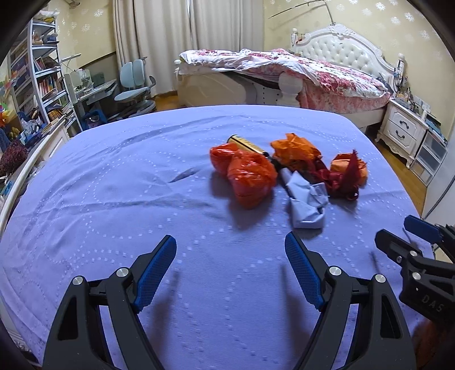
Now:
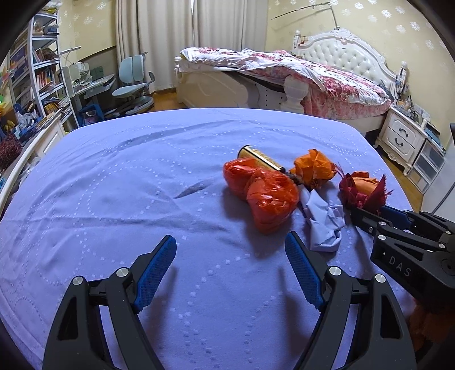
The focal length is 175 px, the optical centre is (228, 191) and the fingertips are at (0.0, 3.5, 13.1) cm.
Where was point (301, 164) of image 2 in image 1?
[278, 145]
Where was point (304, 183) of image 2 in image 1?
[284, 164]
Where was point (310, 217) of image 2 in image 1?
[291, 196]
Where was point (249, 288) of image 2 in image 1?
[230, 256]
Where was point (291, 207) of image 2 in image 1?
[269, 182]
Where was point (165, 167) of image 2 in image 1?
[162, 158]
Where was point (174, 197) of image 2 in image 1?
[169, 182]
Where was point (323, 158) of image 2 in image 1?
[301, 141]
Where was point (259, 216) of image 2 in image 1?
[237, 190]
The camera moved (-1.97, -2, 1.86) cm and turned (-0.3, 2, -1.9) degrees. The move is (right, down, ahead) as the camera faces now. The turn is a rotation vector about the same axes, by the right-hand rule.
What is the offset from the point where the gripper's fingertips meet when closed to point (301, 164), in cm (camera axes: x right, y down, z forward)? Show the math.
Same point in image 1: (278, 145)
Lens distortion: too large to triangulate
Depth ~ 15.0 cm
Right of the camera ~ 6.7 cm
Down from the camera ~ -2.5 cm
From the fingertips = (right, down, depth) - fingertips = (6.7, -2.5, 15.0) - (0.0, 3.5, 13.1) = (6.7, -6.0, 1.9) cm
Would closing now pinch that exact spot? no
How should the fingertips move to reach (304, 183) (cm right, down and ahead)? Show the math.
Same point in image 1: (284, 164)
Lens distortion: too large to triangulate
Depth ~ 16.1 cm
Right of the camera ~ 7.5 cm
Down from the camera ~ -0.8 cm
From the fingertips = (right, down, depth) - fingertips = (7.5, -0.8, 16.1) - (0.0, 3.5, 13.1) = (7.5, -4.3, 3.0) cm
Would closing now pinch that exact spot? no
